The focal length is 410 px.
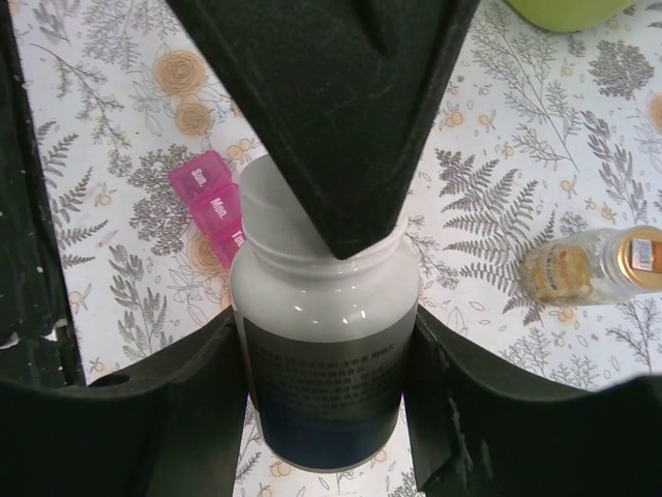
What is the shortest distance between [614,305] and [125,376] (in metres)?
0.367

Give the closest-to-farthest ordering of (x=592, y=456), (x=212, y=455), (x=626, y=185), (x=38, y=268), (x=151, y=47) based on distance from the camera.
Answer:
(x=592, y=456)
(x=212, y=455)
(x=38, y=268)
(x=151, y=47)
(x=626, y=185)

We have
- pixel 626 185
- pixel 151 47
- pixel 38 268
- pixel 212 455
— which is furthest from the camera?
pixel 626 185

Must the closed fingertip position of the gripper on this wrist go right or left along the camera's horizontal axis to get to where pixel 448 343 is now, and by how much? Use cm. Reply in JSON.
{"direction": "right", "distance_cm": 3.0}

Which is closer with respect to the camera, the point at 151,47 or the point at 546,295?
the point at 546,295

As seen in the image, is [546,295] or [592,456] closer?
[592,456]

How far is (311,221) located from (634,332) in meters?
0.358

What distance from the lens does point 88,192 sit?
0.977 ft

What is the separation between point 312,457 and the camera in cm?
11.6

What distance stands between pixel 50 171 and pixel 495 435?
34.3 centimetres

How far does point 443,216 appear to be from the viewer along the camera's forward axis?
1.061 ft

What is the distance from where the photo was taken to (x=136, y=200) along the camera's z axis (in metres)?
0.300

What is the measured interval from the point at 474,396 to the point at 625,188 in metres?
0.365

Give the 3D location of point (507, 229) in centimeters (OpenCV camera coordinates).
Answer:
(14.2, -1.9, 32.7)

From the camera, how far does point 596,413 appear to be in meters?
0.042

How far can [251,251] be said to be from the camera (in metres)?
0.098

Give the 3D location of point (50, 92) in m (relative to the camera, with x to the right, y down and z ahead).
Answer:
(-0.215, -0.122, 0.307)

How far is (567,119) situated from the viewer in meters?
0.350

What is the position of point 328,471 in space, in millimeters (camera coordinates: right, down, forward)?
(-1, 65, 121)

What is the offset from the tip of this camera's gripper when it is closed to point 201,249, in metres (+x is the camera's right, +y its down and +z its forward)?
(-0.095, -0.022, 0.151)

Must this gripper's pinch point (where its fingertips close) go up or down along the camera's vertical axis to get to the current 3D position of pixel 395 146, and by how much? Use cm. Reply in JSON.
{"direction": "up", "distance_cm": 3.7}

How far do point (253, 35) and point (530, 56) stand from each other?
0.383 meters

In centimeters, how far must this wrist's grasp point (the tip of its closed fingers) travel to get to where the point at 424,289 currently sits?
17.9

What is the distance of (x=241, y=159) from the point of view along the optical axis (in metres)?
0.314

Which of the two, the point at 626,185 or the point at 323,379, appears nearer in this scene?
the point at 323,379

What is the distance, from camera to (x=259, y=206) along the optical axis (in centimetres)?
8.3
